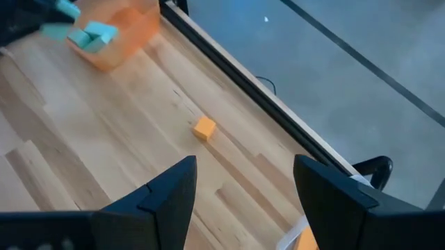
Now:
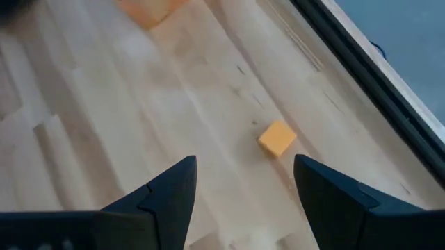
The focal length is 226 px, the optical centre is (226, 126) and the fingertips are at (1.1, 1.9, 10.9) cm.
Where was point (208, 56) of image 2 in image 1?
[153, 86]
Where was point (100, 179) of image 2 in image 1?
[77, 181]
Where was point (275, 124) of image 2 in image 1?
[202, 119]
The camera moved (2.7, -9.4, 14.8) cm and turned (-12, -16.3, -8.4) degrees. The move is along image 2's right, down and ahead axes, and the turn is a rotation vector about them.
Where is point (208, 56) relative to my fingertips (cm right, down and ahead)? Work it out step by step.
Same point in image 1: (153, 86)
Lens distortion: small
Corrected for the turn = (153, 86) rotated by (12, 16.3, 8.4) degrees = (227, 32)
Shift in y = 32 - 56 = -24 px
Pixels from centre = 32 - 126 = -94 px
Depth = (focal length · move down - pixels from centre · move ahead) / shift = (226 · (-9.4) - (-94) · 14.8) / (-24) = (-2124.4 - (-1391.2)) / (-24) = -733.2 / (-24) = 30.6 cm
Right of the camera = (x - centre x) · depth / focal length = (208 - 226) · 30.6 / 226 = -2.4 cm
Down from the camera = (y - centre y) · depth / focal length = (56 - 126) · 30.6 / 226 = -9.5 cm
Offset = (right, down, depth) - fingertips = (-2.4, -9.5, 30.6) - (1.1, 1.9, 10.9) = (-3.5, -11.4, 19.7) cm
Would the fingertips close on that exact spot? no
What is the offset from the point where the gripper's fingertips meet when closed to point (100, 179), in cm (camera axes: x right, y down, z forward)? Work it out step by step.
Same point in image 1: (77, 181)
Lens distortion: small
Corrected for the turn = (77, 181) rotated by (12, 16.3, 8.4) degrees = (156, 114)
Shift in y = 114 - 179 = -65 px
Pixels from centre = 114 - 126 = -12 px
Depth = (focal length · move down - pixels from centre · move ahead) / shift = (226 · (-9.4) - (-12) · 14.8) / (-65) = (-2124.4 - (-177.6)) / (-65) = -1946.8 / (-65) = 30.0 cm
Right of the camera ≈ -16.9 cm
Down from the camera ≈ 7.1 cm
Offset = (right, down, depth) - fingertips = (-16.9, 7.1, 30.0) - (1.1, 1.9, 10.9) = (-18.0, 5.2, 19.1) cm
Would the fingertips close on that exact spot? no
